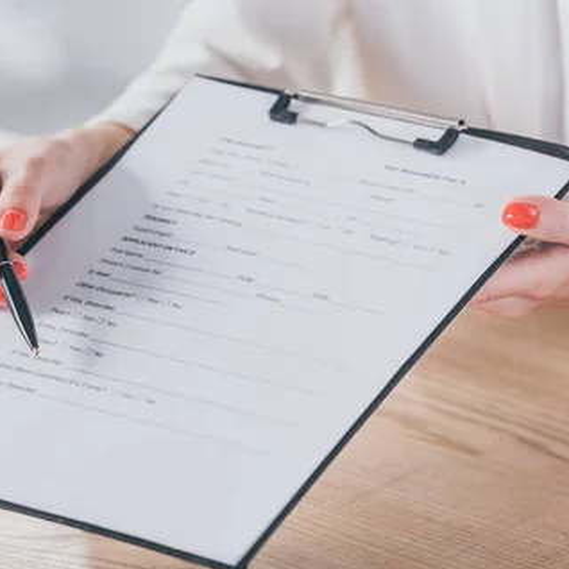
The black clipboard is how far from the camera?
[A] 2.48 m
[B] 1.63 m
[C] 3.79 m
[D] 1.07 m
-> D
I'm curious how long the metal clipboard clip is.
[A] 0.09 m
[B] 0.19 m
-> A
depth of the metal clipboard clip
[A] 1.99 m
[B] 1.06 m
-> B
